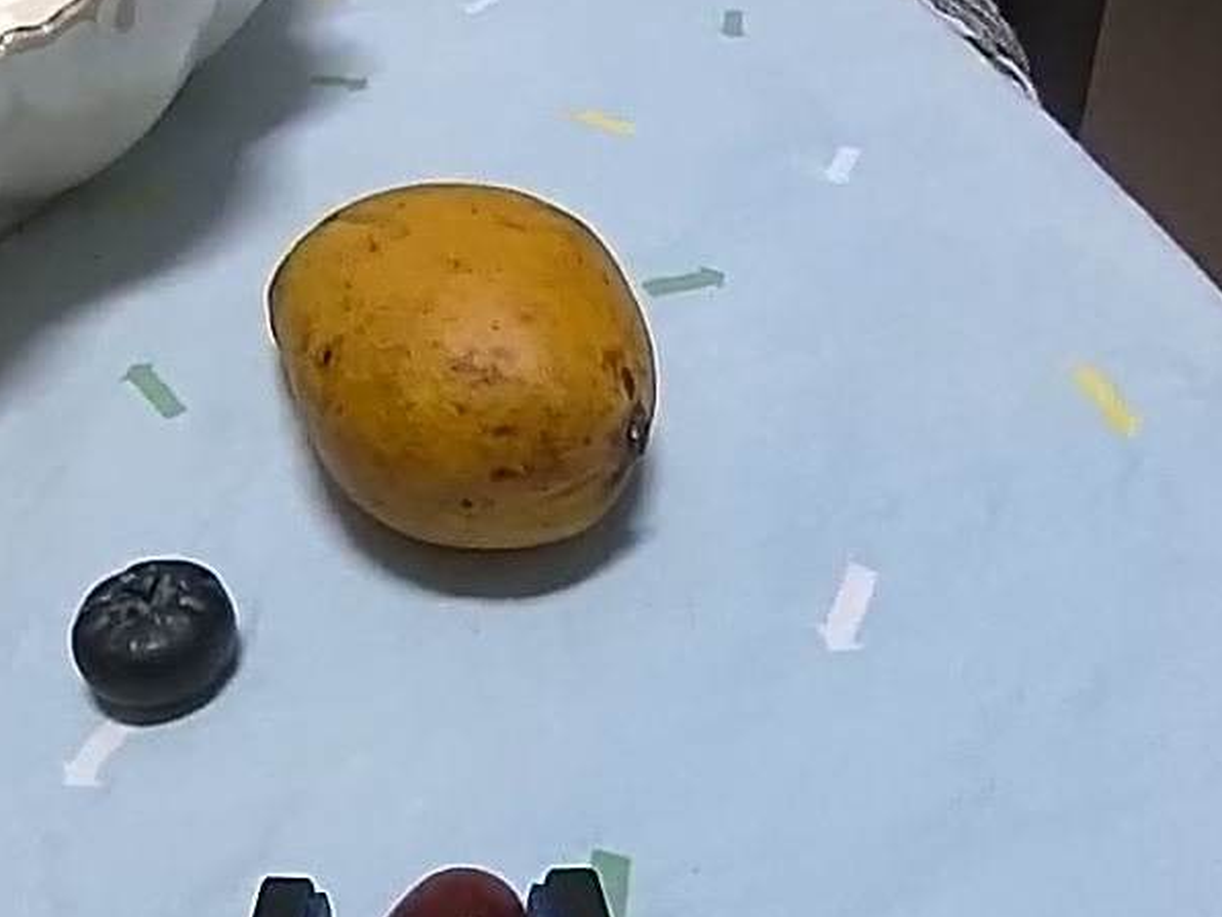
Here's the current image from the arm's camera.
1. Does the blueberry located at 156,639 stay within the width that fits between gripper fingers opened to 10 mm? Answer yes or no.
no
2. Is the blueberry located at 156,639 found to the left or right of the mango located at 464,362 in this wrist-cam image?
left
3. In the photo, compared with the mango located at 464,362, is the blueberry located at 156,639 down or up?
down
